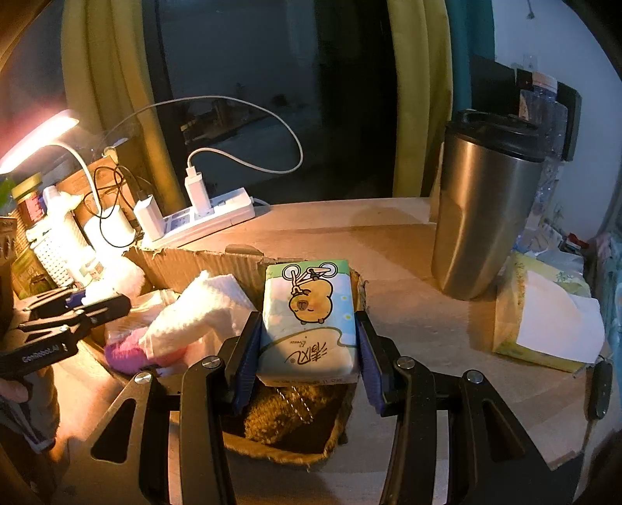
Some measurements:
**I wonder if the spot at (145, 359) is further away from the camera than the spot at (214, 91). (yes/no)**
no

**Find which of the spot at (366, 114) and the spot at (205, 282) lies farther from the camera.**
the spot at (366, 114)

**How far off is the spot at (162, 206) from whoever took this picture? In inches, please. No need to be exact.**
18 inches

